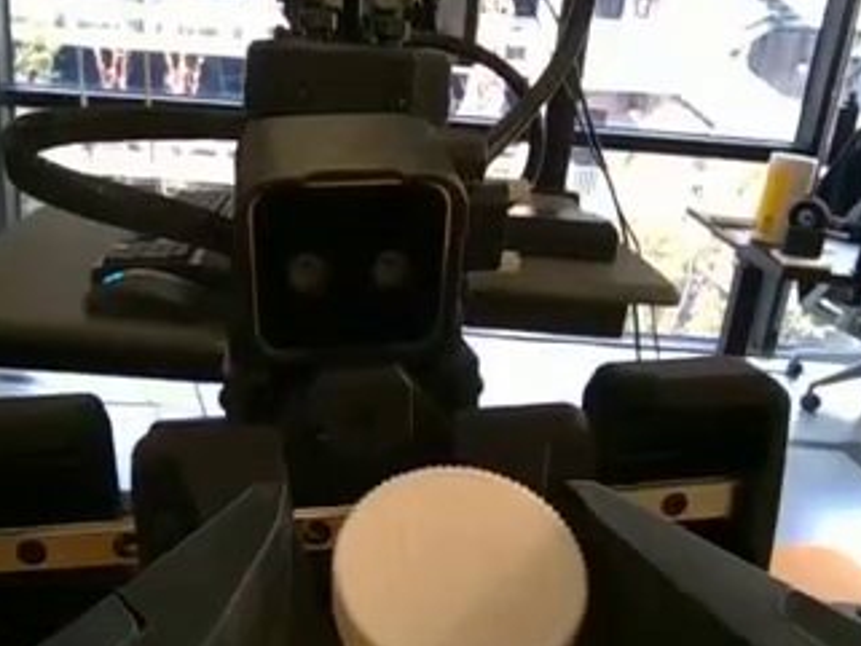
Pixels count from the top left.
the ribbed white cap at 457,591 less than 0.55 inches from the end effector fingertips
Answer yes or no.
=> no
